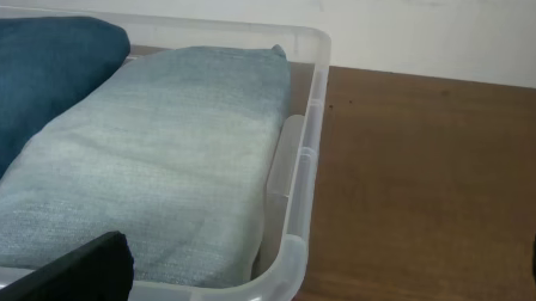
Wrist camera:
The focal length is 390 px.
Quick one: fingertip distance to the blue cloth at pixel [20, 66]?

Roughly 10.9 in.

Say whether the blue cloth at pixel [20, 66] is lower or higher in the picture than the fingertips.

Higher.

